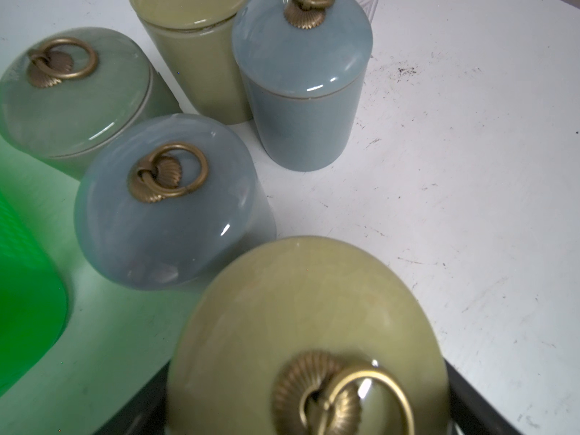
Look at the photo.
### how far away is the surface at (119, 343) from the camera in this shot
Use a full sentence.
The surface at (119, 343) appears at a camera distance of 176 millimeters.

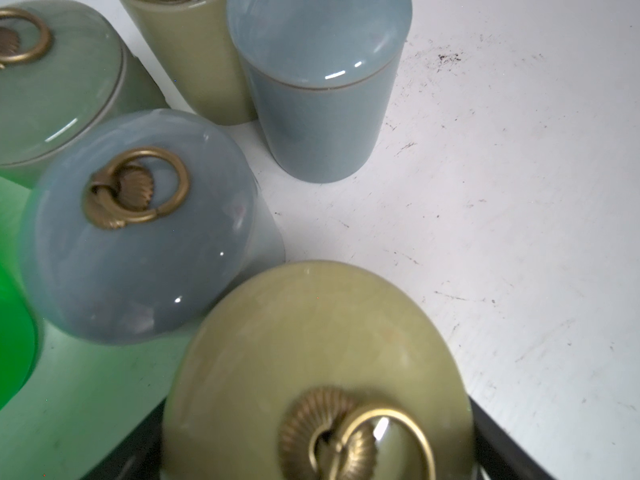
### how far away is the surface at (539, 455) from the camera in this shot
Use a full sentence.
The surface at (539, 455) appears at a camera distance of 141 millimeters.

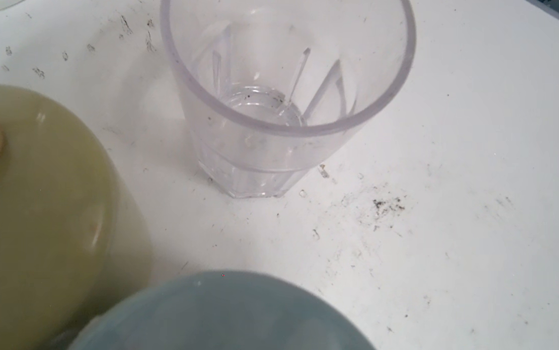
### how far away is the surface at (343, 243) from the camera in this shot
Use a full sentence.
The surface at (343, 243) appears at a camera distance of 188 millimeters.

